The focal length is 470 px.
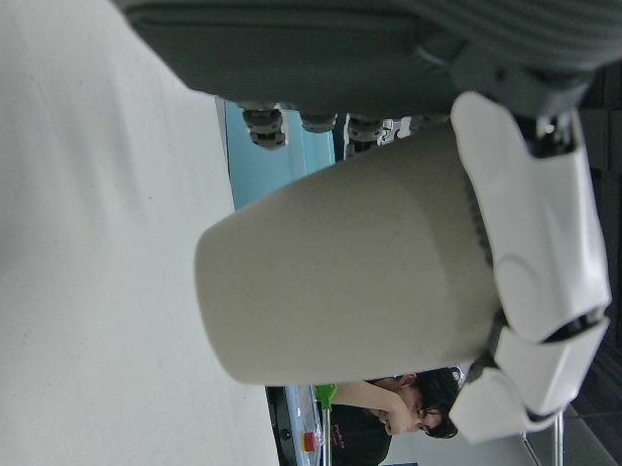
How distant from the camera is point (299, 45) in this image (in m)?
0.079

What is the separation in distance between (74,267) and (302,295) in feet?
0.549

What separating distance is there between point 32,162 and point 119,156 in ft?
0.266

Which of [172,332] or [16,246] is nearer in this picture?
[16,246]

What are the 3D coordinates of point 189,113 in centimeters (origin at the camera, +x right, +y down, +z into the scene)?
(-11.2, -11.0, 42.9)

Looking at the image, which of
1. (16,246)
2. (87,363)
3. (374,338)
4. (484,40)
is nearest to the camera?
(484,40)

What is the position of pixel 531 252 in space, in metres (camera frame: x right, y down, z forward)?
(0.037, 0.003, 0.078)

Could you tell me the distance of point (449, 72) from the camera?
80mm

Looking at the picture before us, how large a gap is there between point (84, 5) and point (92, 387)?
8.42 inches

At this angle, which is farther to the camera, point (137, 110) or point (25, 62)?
point (137, 110)

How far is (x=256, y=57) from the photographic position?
0.084 meters

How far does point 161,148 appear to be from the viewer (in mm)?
359

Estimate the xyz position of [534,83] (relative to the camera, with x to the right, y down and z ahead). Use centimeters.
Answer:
(3.3, -2.2, 6.7)

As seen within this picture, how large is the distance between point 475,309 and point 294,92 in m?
0.061

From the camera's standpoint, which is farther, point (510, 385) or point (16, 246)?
point (16, 246)

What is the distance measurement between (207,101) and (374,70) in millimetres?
437

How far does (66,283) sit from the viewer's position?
226 millimetres

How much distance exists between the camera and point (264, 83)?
0.298 feet

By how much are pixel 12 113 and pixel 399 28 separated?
0.194 metres

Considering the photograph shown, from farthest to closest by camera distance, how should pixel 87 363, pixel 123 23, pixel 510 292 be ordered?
1. pixel 123 23
2. pixel 87 363
3. pixel 510 292

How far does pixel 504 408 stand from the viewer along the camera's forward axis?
10.1 cm

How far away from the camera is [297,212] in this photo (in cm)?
11.9

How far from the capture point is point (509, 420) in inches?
4.00
